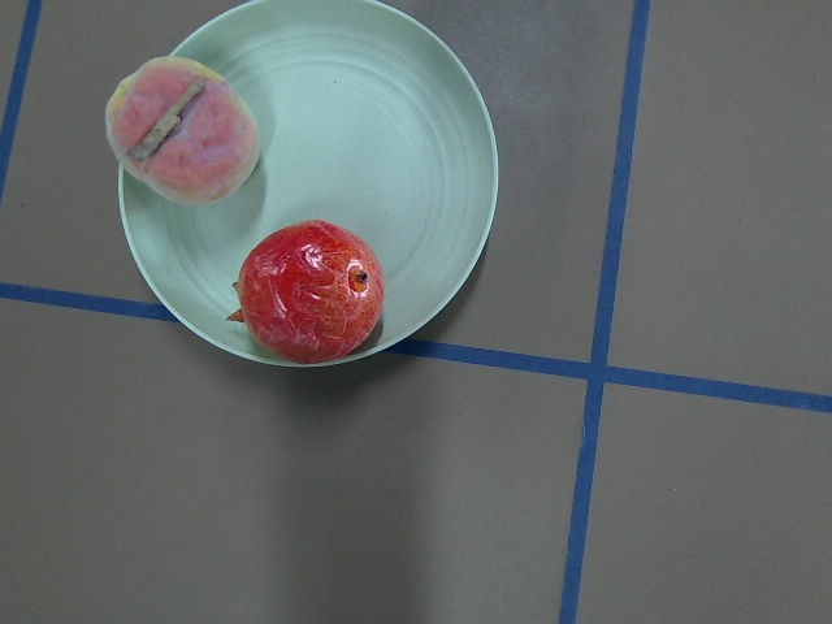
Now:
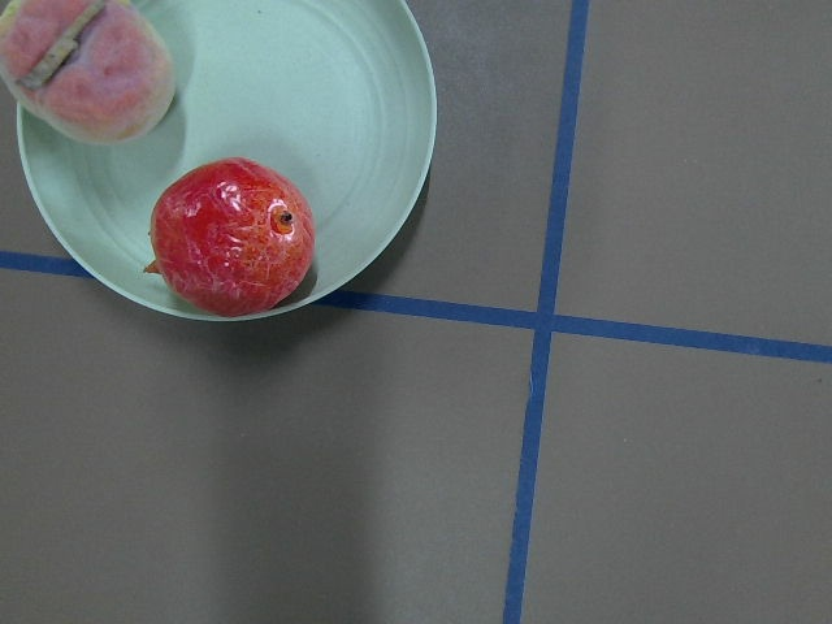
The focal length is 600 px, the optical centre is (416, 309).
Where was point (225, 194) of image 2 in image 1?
[309, 256]
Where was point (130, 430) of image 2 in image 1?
[207, 465]
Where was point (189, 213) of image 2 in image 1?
[275, 272]
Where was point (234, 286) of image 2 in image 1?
[314, 339]
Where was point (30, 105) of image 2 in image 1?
[134, 171]
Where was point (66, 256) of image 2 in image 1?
[156, 302]
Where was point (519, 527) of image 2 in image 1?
[570, 570]
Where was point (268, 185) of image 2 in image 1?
[346, 247]
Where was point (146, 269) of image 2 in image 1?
[229, 317]
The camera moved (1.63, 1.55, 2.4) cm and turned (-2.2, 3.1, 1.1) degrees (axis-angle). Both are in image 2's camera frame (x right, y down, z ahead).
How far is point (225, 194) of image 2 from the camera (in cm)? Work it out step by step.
In image 1: (309, 256)
Lens distortion: small
Without the rotation = (309, 256) rotated by (2.2, -3.1, -1.1) degrees = (273, 234)
Parallax in x = 273 - 225 = 48 px
Pixels from centre = 273 - 416 = -143 px
Depth = (focal length * move right - pixels from centre * move ahead) / parallax = (600 * 1.63 - (-143) * 2.4) / 48 = (978 - (-343.2)) / 48 = 1321.2 / 48 = 27.5 cm
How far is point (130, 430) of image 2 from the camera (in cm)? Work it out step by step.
In image 1: (207, 465)
Lens distortion: small
Without the rotation = (207, 465) rotated by (2.2, -3.1, -1.1) degrees = (175, 448)
Parallax in x = 175 - 130 = 45 px
Pixels from centre = 175 - 416 = -241 px
Depth = (focal length * move right - pixels from centre * move ahead) / parallax = (600 * 1.63 - (-241) * 2.4) / 45 = (978 - (-578.4)) / 45 = 1556.4 / 45 = 34.6 cm
